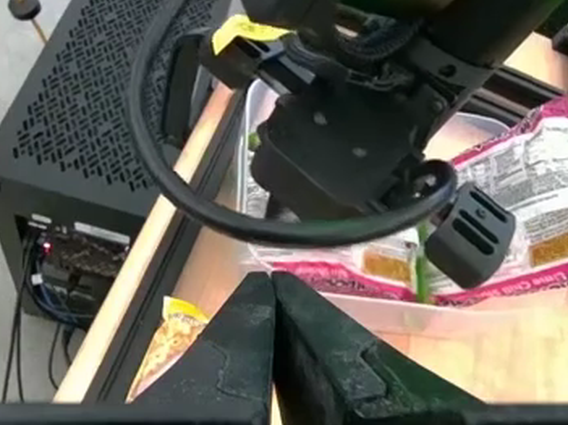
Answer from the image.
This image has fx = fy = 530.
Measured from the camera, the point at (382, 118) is 23 centimetres away.
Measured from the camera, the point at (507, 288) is 31 centimetres away.
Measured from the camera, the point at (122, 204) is 64 centimetres away.
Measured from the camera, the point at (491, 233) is 27 centimetres away.
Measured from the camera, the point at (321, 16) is 17 centimetres away.
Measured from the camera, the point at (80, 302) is 88 centimetres away.
